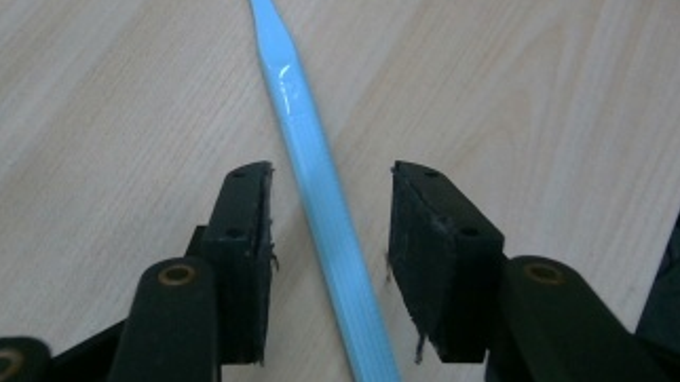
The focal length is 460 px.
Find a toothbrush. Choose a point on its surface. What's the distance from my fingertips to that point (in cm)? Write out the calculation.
Where the fingertips would meet: at (334, 197), depth ≈ 11.4 cm
Toothbrush: at (362, 330), depth ≈ 13.1 cm
Forward = object depth - fingertip depth = 13.1 - 11.4 = 1.7 cm
Right of the fingertips ≈ 0.9 cm
Down from the fingertips ≈ 3.9 cm
Straight-line distance = √(forward² + right² + down²) = √(1.7² + 0.9² + 3.9²) = 4.3 cm
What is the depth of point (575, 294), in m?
0.064
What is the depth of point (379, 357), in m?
0.130
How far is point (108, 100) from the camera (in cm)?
14.9
